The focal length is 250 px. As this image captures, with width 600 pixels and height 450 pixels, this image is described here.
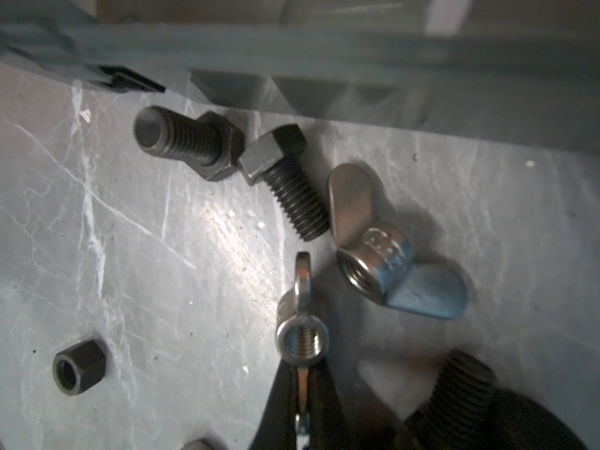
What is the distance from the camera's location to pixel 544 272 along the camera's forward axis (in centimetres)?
7.4

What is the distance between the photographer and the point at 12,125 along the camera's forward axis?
0.467 feet

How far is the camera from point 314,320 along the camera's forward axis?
7.9cm

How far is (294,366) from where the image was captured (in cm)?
8.2

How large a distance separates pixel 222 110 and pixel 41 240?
0.436 ft

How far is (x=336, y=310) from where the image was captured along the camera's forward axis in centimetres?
9.4

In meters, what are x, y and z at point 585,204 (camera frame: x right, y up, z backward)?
(0.080, 0.005, -0.069)

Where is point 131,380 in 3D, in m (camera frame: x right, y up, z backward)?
(-0.086, -0.074, -0.132)

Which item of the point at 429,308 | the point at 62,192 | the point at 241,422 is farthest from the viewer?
the point at 62,192

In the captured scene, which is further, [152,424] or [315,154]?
[152,424]

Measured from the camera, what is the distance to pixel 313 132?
0.090 m

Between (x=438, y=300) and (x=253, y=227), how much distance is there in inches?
2.70

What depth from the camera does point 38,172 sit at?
139 millimetres

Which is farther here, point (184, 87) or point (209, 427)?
point (209, 427)

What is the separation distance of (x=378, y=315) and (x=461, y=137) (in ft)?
0.201

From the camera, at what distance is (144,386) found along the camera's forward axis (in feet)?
0.425

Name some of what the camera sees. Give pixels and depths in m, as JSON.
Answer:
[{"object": "wing nut", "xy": [302, 335], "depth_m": 0.083}]

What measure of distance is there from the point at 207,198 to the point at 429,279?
8.8 cm
